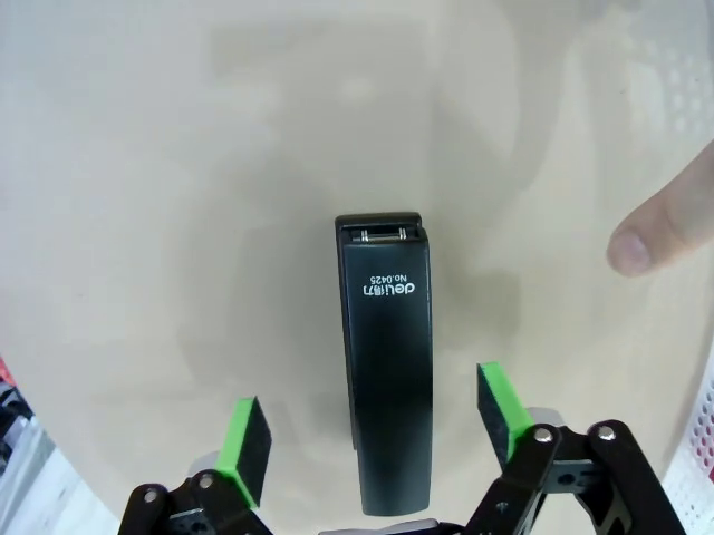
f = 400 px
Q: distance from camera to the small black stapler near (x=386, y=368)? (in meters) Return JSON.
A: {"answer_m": 0.129}
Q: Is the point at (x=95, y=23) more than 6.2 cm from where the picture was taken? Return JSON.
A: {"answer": true}
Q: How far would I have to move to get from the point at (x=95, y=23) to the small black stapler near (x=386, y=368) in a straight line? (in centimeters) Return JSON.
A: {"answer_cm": 17.4}
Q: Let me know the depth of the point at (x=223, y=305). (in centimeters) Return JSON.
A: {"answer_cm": 16.4}
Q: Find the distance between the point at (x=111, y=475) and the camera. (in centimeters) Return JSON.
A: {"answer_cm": 20.8}
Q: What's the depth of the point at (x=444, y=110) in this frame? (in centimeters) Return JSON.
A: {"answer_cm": 13.9}
